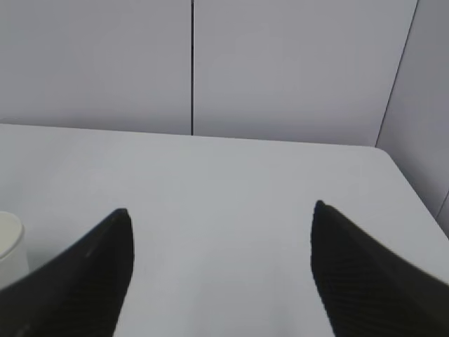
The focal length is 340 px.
Quick one: lateral offset from the jaws to the cup at (x=12, y=250)? Answer in a sentence.
=> The left/right displacement of the cup at (x=12, y=250) relative to the tool tip is 18.0cm left.
In gripper-forward terms, how far away is the cup at (x=12, y=250) from the tips? Answer in a sentence.
=> Looking down the gripper's axis, the fingertips are behind the cup at (x=12, y=250) by 14.5cm.
Is moving up or moving down in the wrist cam view what aims the gripper at the cup at (x=12, y=250)? Answer in a sentence.
=> To point straight at the cup at (x=12, y=250), the robot's hand shifts in its camera picture down.
